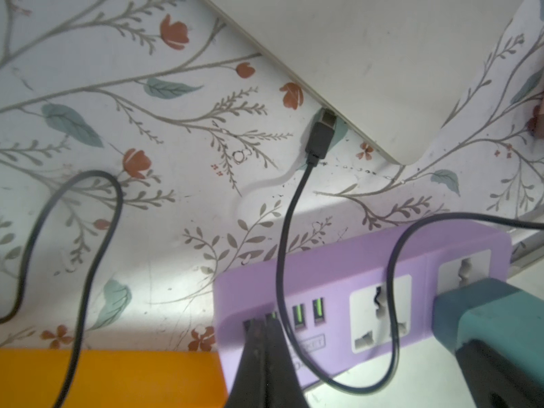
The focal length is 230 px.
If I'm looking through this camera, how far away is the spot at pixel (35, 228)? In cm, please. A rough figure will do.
9 cm.

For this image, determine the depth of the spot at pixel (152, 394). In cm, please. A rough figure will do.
10 cm.

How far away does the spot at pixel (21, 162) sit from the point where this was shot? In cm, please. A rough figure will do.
9 cm.

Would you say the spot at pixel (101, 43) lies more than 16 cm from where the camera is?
Nope.

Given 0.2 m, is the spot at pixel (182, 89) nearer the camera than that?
Yep.

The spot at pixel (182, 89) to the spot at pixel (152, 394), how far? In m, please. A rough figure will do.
0.13 m.

